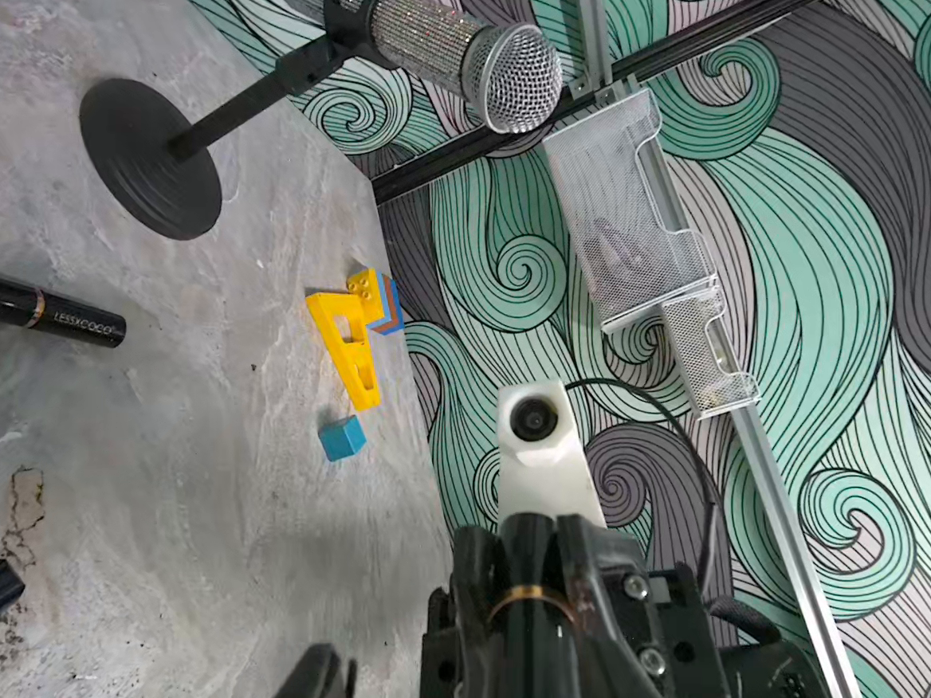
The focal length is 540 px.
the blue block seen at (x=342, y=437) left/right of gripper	left
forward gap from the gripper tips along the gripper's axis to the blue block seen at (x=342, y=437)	14 in
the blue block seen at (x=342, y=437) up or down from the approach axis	down
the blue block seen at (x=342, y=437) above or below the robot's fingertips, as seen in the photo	above
